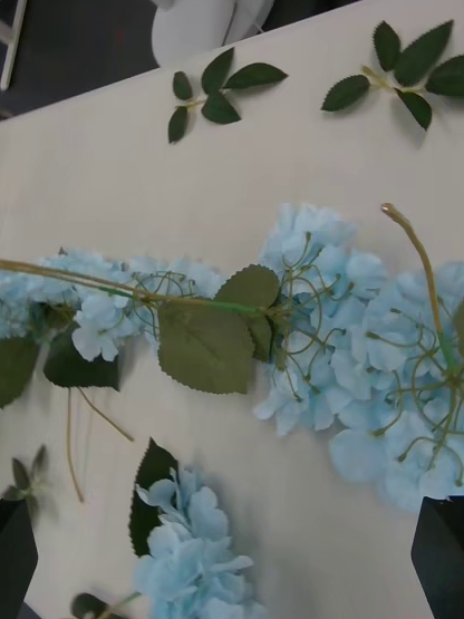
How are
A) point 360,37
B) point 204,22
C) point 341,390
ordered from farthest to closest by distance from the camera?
point 204,22 → point 360,37 → point 341,390

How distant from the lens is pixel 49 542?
565 mm

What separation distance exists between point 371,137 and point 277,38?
0.576ft

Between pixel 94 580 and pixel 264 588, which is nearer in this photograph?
pixel 264 588

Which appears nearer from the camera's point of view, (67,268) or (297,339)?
(297,339)

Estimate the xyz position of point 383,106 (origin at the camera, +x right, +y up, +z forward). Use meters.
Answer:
(0.134, 0.181, 0.386)

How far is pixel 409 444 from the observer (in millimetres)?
296

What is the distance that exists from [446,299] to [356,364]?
7.4cm

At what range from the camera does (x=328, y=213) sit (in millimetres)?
341

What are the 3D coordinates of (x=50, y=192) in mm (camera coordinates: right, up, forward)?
(-288, 186, 676)

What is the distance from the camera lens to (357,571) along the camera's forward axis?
0.351 m

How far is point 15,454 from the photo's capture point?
63.5cm

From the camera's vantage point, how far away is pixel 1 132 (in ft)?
2.643

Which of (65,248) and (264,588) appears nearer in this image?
(264,588)

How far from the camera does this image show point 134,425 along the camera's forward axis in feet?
1.660

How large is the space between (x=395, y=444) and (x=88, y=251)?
45.5cm

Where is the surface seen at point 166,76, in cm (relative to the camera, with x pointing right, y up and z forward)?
(-8.5, 30.4, 55.5)

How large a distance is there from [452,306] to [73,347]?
38.5 cm

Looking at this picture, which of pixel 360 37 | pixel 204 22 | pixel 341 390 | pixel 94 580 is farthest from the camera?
pixel 204 22

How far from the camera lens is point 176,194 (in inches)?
20.32

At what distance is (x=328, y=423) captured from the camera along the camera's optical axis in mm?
337

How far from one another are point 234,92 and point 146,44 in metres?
1.607

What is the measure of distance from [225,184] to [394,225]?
0.190 metres
